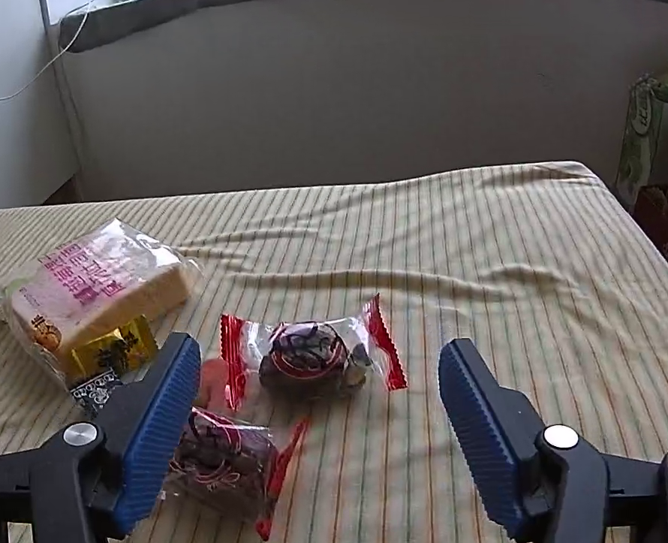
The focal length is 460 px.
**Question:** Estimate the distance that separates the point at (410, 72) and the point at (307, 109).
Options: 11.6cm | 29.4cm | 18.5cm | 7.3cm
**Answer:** 18.5cm

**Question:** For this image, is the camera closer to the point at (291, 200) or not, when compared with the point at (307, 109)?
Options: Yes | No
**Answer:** Yes

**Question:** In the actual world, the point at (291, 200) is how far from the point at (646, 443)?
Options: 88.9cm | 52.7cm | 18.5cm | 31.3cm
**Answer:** 31.3cm

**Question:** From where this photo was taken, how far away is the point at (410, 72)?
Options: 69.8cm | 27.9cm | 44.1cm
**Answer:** 69.8cm

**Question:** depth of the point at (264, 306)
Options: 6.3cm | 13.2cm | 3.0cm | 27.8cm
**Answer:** 27.8cm

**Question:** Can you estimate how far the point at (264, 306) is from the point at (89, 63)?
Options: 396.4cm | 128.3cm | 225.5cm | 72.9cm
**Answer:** 72.9cm

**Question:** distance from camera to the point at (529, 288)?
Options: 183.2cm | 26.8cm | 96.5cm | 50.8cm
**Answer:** 26.8cm

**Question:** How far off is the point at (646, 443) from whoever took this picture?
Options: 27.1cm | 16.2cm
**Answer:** 16.2cm

